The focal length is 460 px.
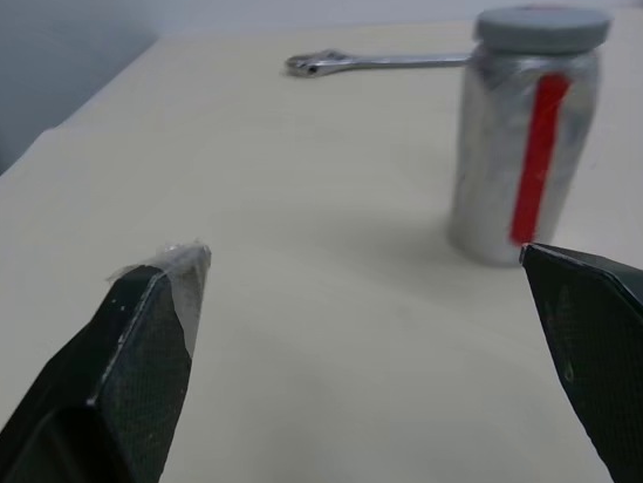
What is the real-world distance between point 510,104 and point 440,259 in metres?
0.073

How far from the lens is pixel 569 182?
0.646 ft

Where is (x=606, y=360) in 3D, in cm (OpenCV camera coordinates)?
(4.5, 1.9, 7.3)

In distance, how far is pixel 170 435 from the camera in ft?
0.245

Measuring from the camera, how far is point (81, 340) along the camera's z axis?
0.063 metres

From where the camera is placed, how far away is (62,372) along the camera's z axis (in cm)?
5.9

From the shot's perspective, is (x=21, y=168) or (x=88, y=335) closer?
(x=88, y=335)

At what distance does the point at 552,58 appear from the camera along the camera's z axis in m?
0.167

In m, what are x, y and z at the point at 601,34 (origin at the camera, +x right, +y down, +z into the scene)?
(0.100, -0.074, 0.162)

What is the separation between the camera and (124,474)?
6.1 centimetres

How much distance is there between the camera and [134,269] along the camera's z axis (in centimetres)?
7.7

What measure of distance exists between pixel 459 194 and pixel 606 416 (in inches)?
5.74

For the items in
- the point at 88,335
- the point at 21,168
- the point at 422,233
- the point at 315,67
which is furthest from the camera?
the point at 315,67

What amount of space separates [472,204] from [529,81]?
5.6 centimetres

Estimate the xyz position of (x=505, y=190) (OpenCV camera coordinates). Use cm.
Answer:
(7.7, -2.2, 19.4)

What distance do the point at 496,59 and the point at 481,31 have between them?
0.040ft

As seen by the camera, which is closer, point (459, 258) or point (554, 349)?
point (554, 349)

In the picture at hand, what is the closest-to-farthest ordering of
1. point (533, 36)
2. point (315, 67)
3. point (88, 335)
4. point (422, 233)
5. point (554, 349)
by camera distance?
1. point (88, 335)
2. point (554, 349)
3. point (533, 36)
4. point (422, 233)
5. point (315, 67)

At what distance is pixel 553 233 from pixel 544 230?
0.016 metres

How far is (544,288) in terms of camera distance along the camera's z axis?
0.092 m

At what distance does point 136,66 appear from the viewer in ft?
1.821

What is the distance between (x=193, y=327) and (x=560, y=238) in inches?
7.70

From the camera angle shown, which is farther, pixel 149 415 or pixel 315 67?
pixel 315 67
